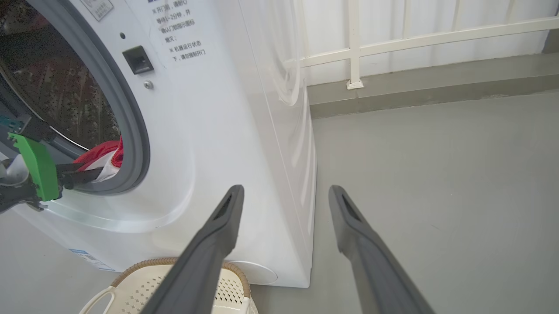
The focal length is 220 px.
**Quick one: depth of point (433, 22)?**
about 95.3 centimetres

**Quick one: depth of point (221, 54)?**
about 16.8 centimetres

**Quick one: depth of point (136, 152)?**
about 28.0 centimetres

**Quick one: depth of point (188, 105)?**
about 20.3 centimetres

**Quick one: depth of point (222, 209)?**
about 9.2 centimetres

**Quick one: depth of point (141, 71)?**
about 20.4 centimetres

